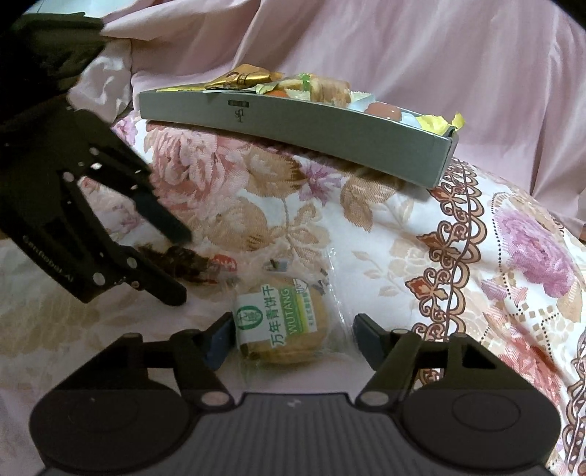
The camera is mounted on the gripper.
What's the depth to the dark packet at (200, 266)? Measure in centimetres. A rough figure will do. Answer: Maybe 18 cm.
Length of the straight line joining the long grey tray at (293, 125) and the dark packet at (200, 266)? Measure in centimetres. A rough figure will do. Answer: Roughly 12 cm.
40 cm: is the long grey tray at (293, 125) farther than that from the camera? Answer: no
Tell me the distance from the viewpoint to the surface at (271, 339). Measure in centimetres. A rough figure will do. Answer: Depth: 12 cm.
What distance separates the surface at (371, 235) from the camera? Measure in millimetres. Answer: Approximately 205 mm.
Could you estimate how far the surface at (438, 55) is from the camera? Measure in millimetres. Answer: About 302 mm from the camera.
